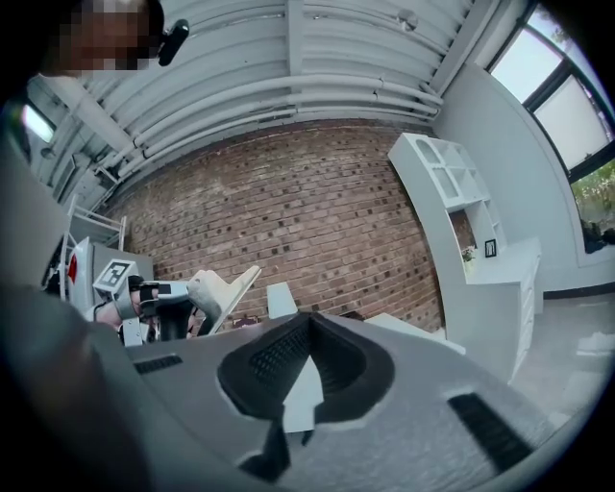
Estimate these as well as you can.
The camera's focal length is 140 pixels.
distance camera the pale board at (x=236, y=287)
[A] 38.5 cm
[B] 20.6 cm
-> B
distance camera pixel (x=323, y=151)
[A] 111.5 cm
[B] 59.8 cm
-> A
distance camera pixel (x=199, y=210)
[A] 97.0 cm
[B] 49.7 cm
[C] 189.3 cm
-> A
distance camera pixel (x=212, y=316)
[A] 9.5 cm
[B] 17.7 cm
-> B
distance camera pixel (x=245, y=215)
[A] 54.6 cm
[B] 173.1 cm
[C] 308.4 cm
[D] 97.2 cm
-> D
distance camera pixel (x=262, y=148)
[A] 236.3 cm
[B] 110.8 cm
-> B
